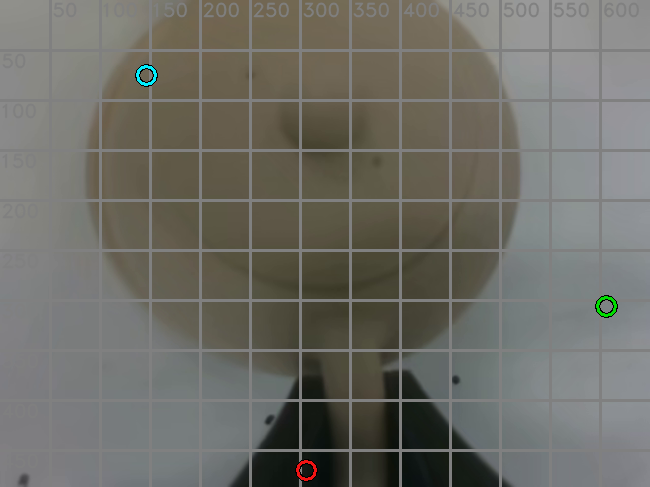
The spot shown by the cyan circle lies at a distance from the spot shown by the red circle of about 13.8 cm.
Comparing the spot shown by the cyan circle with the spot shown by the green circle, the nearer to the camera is the spot shown by the cyan circle.
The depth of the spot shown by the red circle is 8.4 cm.
